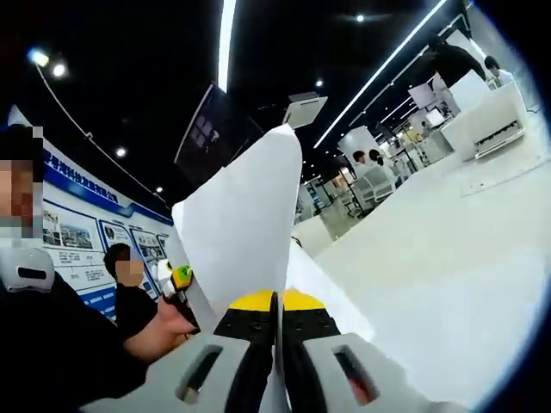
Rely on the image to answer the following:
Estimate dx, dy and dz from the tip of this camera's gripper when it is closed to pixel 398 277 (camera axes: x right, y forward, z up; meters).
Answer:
(0.174, 0.089, -0.048)

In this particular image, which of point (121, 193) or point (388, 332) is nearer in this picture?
point (388, 332)

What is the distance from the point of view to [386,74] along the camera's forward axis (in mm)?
3065

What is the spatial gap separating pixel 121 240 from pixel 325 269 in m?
2.554

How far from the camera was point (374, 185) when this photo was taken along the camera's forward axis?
9.252 feet

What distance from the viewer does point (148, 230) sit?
2.877m

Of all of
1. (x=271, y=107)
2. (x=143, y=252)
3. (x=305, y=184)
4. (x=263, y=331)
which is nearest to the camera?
(x=263, y=331)

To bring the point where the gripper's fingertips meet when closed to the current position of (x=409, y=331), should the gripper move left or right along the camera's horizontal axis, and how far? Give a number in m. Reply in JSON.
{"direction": "right", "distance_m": 0.122}

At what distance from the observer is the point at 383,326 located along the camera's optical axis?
0.147m

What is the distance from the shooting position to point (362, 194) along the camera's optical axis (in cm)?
346.5

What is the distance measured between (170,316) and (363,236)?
0.545 metres

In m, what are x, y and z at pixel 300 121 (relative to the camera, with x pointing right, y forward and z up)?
(0.520, 3.468, 1.840)

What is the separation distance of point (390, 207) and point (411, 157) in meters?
3.774

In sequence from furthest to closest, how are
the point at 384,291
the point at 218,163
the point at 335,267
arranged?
the point at 218,163, the point at 335,267, the point at 384,291

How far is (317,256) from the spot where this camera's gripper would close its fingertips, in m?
0.491

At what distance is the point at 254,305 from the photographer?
3.60 inches

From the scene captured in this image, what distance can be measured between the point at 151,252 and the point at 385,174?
4.134 metres

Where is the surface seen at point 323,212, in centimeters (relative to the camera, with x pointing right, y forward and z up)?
(136.8, 515.0, -7.1)

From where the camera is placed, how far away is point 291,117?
10.290 ft

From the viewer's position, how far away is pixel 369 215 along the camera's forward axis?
2.218 feet

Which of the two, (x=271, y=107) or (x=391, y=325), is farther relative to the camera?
(x=271, y=107)

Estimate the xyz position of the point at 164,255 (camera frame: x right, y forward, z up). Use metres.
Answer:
(-2.229, 3.077, -0.931)

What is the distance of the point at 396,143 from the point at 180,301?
375.1 centimetres

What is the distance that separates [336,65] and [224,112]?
3.224 meters

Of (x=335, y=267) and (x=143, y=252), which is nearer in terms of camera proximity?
(x=335, y=267)

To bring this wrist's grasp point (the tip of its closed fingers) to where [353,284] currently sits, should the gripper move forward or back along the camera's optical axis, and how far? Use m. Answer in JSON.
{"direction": "forward", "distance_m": 0.159}

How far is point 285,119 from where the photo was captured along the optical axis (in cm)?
310.4
